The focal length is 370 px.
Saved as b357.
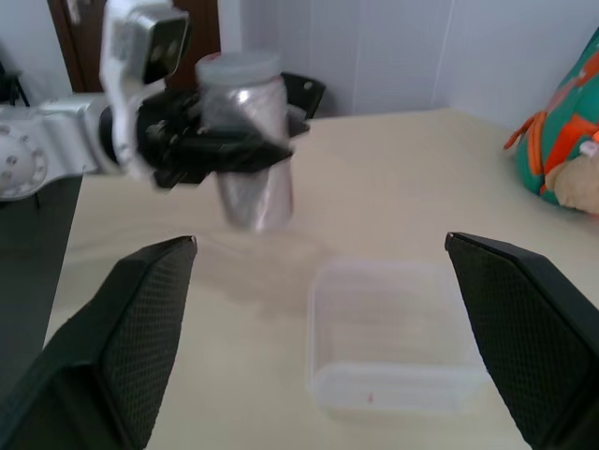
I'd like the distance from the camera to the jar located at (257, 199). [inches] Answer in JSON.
{"estimate_in": 10.3}
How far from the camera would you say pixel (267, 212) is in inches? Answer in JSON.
{"estimate_in": 10.7}
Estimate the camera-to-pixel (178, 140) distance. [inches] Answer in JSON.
{"estimate_in": 9.0}
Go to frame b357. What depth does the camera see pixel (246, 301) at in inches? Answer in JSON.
{"estimate_in": 12.1}
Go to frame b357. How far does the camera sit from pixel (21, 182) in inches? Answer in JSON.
{"estimate_in": 9.3}
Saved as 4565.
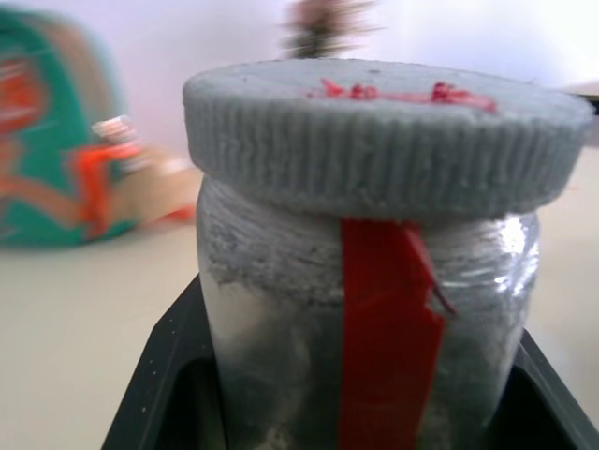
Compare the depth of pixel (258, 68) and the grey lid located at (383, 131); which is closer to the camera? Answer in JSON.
{"estimate": "grey lid located at (383, 131)"}
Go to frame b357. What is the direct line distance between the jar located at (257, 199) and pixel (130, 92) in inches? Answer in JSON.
{"estimate_in": 4.1}
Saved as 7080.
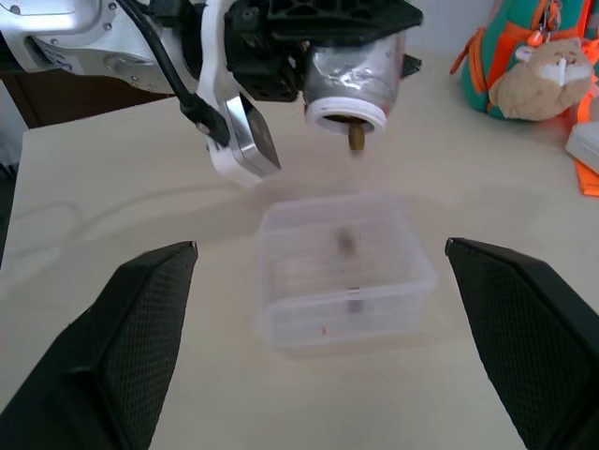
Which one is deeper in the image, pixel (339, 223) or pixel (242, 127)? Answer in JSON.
{"estimate": "pixel (339, 223)"}
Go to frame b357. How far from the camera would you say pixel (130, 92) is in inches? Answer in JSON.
{"estimate_in": 8.7}
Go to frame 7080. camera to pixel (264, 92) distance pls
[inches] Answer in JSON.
{"estimate_in": 8.7}
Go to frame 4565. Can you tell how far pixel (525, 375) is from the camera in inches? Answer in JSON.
{"estimate_in": 2.4}
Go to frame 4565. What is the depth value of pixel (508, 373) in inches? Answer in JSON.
{"estimate_in": 2.5}
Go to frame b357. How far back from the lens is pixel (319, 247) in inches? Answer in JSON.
{"estimate_in": 14.7}
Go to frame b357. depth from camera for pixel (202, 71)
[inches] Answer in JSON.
{"estimate_in": 8.4}
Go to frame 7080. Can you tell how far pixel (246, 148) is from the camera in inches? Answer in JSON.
{"estimate_in": 7.6}
